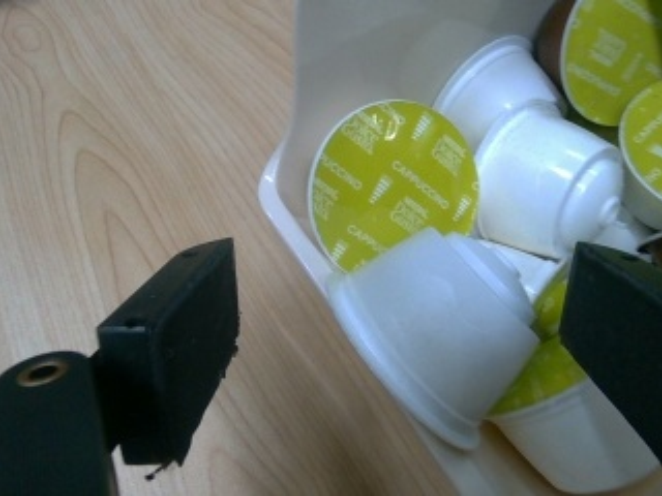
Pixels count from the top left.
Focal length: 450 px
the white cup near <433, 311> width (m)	0.04
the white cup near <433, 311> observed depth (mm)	95
